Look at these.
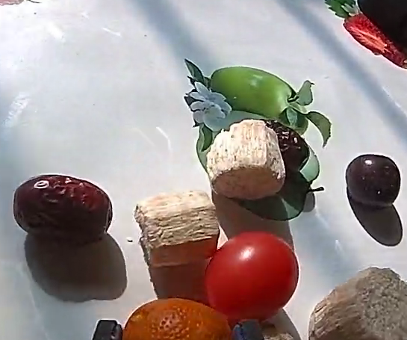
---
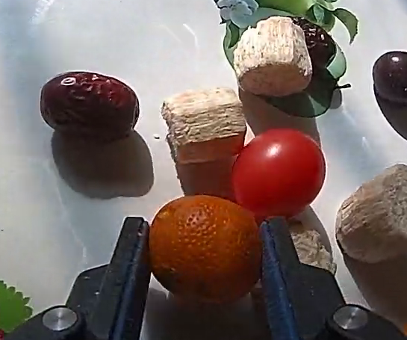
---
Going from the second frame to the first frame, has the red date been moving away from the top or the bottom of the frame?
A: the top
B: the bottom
A: the top
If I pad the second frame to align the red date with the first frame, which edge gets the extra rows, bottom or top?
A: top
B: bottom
A: top
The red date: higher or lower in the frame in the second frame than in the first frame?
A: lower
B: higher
B: higher
